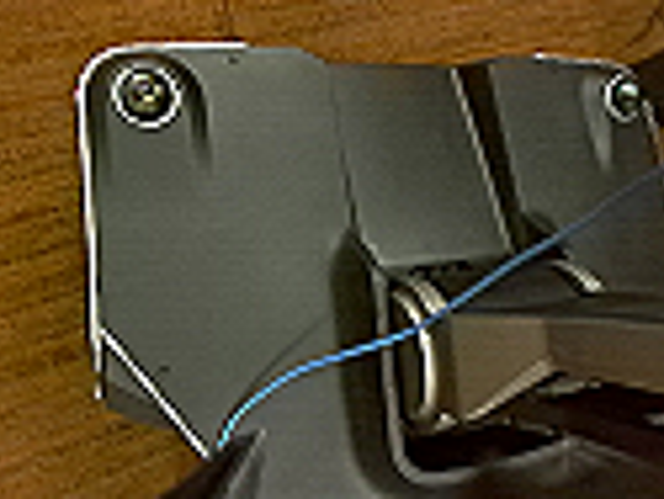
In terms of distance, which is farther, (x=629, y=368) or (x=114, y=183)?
(x=114, y=183)

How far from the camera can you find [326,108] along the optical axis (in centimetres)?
45.8

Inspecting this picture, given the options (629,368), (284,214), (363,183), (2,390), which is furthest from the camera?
(2,390)

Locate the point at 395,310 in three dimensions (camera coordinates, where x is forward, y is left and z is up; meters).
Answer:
(0.377, -0.050, -0.048)

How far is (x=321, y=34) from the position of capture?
0.608 metres

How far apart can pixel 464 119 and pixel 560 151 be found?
0.370ft

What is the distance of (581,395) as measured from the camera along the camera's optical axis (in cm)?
30.3

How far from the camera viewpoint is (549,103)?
551 millimetres

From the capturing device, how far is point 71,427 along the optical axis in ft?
2.008

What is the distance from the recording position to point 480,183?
0.538 m

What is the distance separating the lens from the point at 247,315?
39.9 cm

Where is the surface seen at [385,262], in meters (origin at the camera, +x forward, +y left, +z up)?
(0.470, -0.052, -0.013)

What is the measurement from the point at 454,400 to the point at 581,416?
0.083 meters

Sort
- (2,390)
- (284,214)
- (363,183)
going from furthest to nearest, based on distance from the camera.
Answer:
(2,390) > (363,183) > (284,214)

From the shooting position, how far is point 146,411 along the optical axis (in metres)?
0.395

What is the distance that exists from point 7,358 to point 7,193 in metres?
0.216

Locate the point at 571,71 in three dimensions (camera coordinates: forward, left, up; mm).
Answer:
(570, -284, 212)

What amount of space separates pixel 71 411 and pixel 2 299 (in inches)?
6.78

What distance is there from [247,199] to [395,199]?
160mm

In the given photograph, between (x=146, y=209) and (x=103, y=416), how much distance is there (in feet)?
1.153

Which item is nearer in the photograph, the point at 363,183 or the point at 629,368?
the point at 629,368

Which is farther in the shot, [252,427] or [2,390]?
[2,390]

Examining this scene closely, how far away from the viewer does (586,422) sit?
0.899ft
